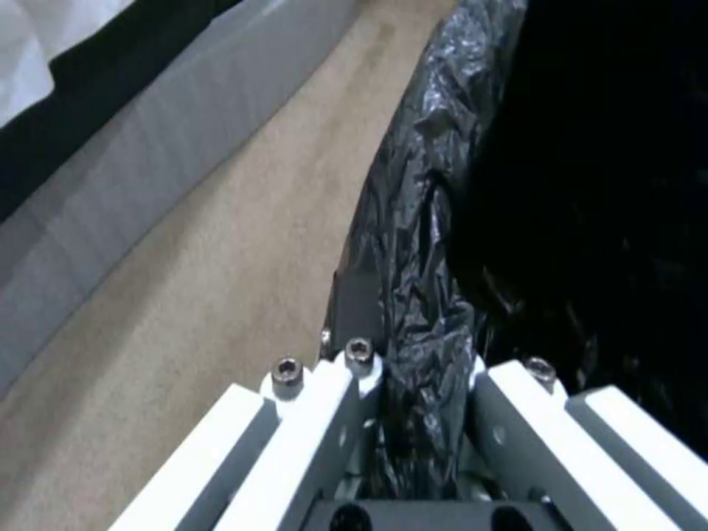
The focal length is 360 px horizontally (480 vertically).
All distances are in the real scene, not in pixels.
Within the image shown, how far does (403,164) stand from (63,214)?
1.791 ft

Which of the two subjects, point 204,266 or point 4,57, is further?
point 204,266

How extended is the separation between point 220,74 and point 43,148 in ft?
0.992

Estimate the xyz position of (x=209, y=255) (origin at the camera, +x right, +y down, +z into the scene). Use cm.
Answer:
(-24.8, -1.1, 61.2)

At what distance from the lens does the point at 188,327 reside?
0.544 metres

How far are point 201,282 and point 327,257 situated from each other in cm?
20.8

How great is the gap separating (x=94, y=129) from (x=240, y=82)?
28.3 centimetres

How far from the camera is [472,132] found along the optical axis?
12.5cm

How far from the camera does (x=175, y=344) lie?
0.530 metres

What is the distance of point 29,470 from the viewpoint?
441mm

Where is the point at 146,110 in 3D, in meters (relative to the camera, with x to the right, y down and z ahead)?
(-0.314, -0.173, 0.537)

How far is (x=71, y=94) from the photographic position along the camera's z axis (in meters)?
0.413

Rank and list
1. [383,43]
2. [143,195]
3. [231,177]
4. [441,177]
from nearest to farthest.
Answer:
[441,177], [143,195], [231,177], [383,43]

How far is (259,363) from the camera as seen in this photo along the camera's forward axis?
1.711ft

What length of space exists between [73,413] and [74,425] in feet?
0.046

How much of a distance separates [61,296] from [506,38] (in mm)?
622

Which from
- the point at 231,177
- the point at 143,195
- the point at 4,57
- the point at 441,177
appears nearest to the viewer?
the point at 441,177

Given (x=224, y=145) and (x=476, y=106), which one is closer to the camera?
(x=476, y=106)

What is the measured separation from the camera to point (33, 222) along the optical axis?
17.63 inches

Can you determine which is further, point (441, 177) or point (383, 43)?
point (383, 43)

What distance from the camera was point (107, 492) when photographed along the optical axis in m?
0.433

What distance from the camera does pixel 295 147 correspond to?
753 mm

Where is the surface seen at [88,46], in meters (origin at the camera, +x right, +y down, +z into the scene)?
(-0.311, -0.190, 0.413)
